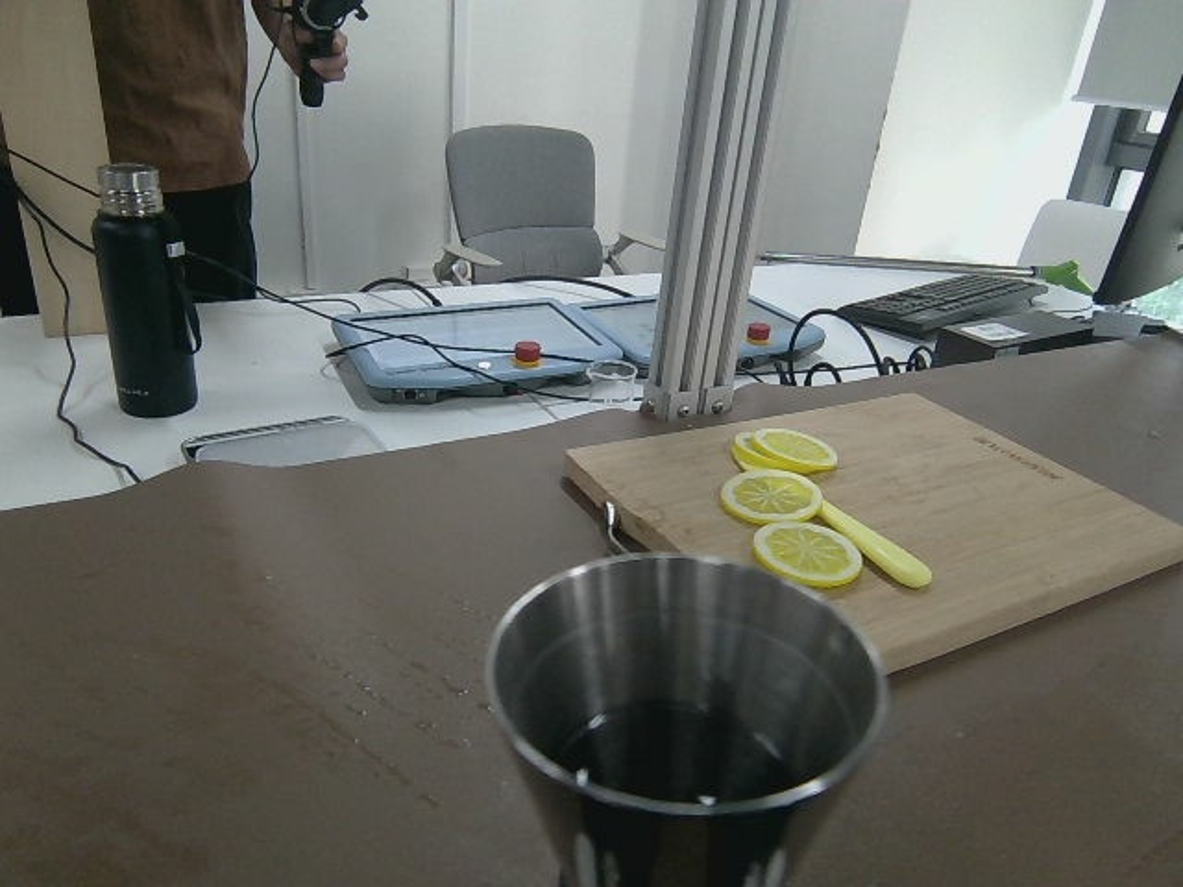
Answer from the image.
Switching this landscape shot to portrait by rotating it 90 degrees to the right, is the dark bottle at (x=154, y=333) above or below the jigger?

Above

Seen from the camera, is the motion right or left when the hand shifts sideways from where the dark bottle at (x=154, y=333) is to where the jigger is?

Right

